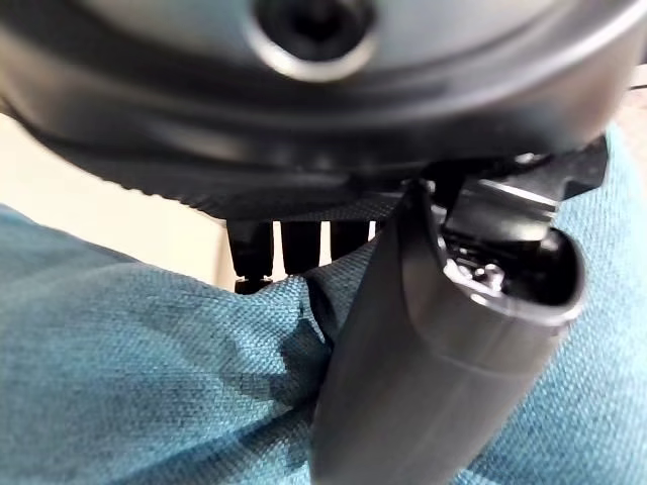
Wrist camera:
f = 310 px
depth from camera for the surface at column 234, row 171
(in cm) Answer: 6.1 cm
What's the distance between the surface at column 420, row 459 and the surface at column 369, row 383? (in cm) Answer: 2.7 cm
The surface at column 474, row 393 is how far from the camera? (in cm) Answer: 7.2 cm
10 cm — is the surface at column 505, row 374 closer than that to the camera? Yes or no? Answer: Yes
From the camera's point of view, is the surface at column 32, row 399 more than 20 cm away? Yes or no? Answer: No
